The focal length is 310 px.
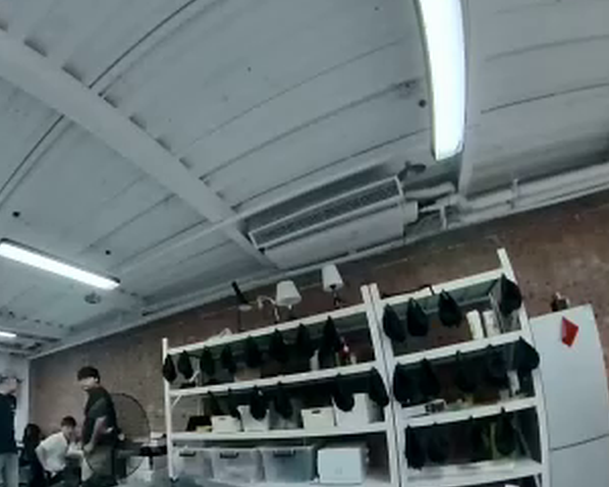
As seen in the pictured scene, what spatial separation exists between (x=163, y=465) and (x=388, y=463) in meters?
2.511

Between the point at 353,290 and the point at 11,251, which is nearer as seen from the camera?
the point at 11,251

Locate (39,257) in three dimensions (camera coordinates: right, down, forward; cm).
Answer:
(-224.4, -1.7, 206.0)

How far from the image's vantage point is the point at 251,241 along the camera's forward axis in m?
3.201

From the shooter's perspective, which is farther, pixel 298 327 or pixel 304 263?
pixel 304 263

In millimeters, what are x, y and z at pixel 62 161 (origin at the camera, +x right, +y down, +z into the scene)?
(-1679, -730, 1860)

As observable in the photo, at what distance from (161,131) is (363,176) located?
1.754 m

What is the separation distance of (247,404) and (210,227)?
5.587 feet

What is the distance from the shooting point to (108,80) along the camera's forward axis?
5.124 feet

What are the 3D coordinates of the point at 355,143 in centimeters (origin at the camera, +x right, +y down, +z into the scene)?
(41.5, -77.9, 263.6)

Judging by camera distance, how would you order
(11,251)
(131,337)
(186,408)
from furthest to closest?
(131,337) → (186,408) → (11,251)

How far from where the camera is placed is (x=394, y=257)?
11.184 feet

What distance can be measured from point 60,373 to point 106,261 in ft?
11.612

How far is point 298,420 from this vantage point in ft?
7.730

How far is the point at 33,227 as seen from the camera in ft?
7.413

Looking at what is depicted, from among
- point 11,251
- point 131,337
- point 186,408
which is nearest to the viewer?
point 11,251

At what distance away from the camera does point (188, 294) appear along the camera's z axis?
13.229ft

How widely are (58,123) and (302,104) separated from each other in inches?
63.24

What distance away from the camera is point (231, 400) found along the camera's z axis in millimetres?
2492

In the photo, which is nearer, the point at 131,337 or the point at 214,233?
the point at 214,233

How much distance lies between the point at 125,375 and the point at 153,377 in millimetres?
648

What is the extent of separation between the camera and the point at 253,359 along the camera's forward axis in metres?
2.625

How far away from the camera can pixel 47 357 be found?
4715 millimetres
